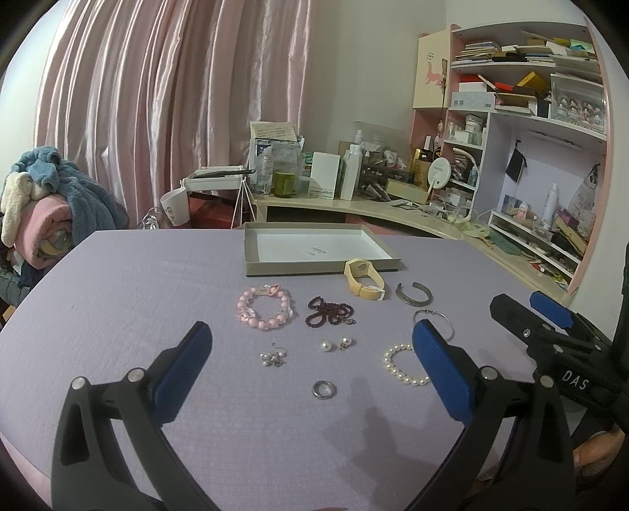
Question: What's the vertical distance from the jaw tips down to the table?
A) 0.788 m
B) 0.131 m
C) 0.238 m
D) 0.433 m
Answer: B) 0.131 m

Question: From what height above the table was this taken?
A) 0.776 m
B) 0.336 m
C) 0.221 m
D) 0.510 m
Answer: C) 0.221 m

